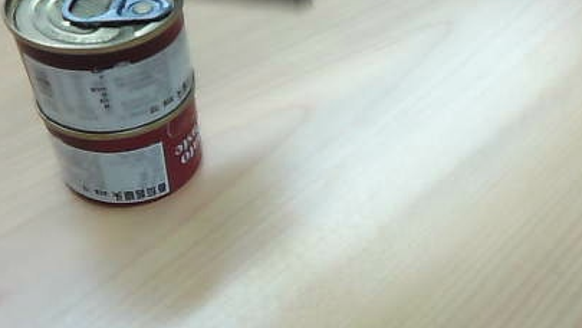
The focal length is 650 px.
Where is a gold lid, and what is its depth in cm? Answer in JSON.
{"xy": [56, 12], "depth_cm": 21.4}
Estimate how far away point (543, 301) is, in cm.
23.3
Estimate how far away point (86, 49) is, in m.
0.204
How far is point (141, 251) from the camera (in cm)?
23.9
